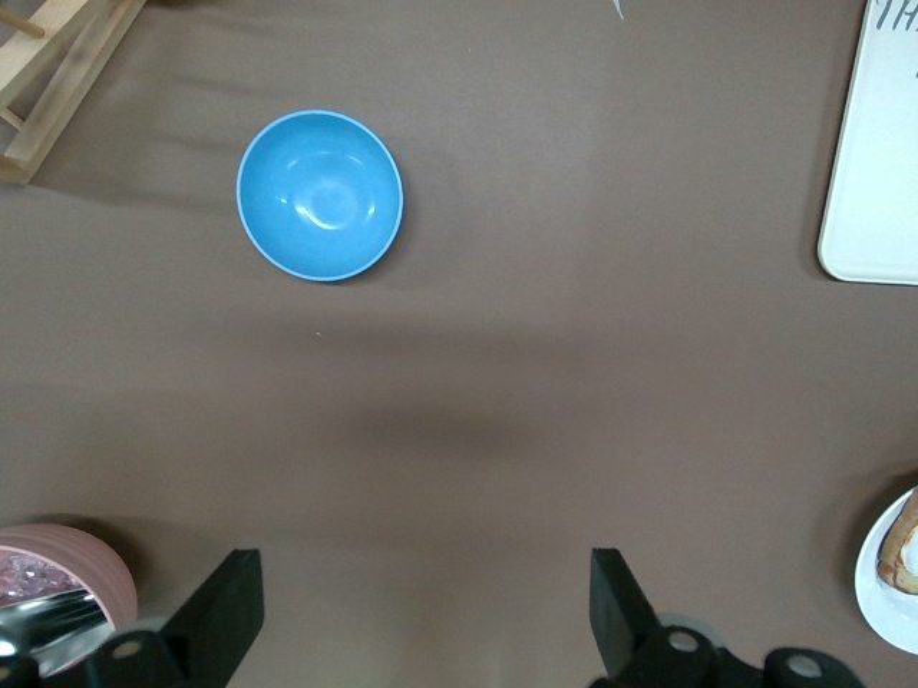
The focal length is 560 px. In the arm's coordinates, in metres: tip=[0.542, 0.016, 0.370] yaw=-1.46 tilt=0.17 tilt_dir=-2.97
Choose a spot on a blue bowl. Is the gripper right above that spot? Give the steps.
Blue bowl: at (320, 199)
Where the gripper would land: (448, 314)
Error right in the picture: about -0.111 m
Error up in the picture: about 0.107 m
Picture right, in the arm's axes = (cos(yaw), sin(yaw)) = (cos(-1.46), sin(-1.46)) = (0.111, -0.994)
Picture up, in the arm's axes = (-sin(yaw), cos(yaw)) = (0.994, 0.111)
Move = error right * picture right + error up * picture up = -0.111 * (0.111, -0.994) + 0.107 * (0.994, 0.111) = (0.094, 0.122) m
New position = tip + move = (0.542, 0.016) + (0.094, 0.122) = (0.636, 0.138) m
Distance to move = sqrt(0.094^2 + 0.122^2) = 0.154 m
Lined up (within 0.02 m)? 0.154 >= 0.02, so no
